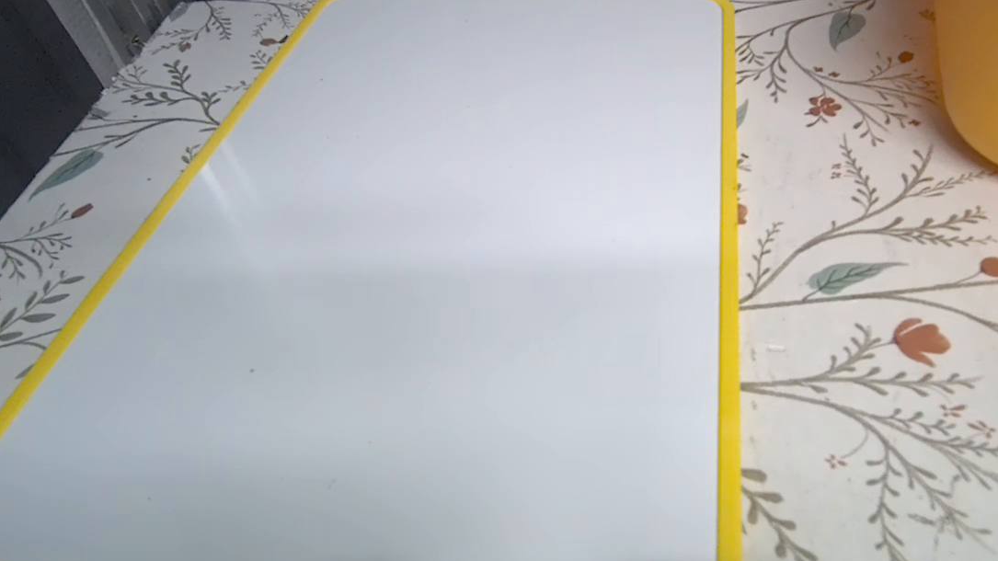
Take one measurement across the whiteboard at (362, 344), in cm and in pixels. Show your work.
Real size ≈ 21.4 cm
Edges: (64, 340), (734, 349)
Apparent size = √((734 − 64)² + (349 − 340)²) = 670 px
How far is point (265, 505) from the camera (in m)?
0.163
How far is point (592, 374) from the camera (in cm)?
17.9
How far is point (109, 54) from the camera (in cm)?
34.0
